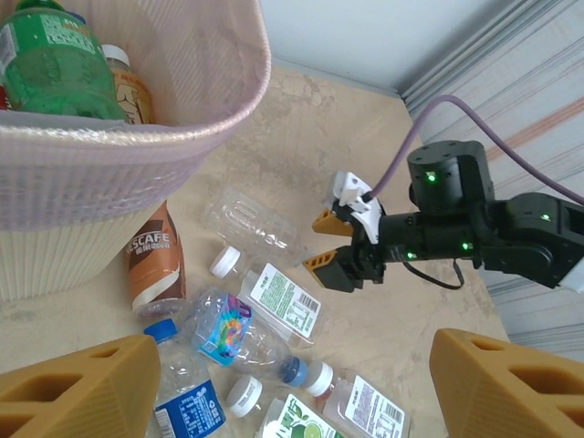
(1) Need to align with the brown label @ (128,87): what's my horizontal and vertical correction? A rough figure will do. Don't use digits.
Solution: left five inches, then up two inches
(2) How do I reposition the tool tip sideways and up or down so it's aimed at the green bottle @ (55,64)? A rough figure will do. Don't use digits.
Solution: left five inches, then up two inches
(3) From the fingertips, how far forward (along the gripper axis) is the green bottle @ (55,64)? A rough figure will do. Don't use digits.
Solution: six inches
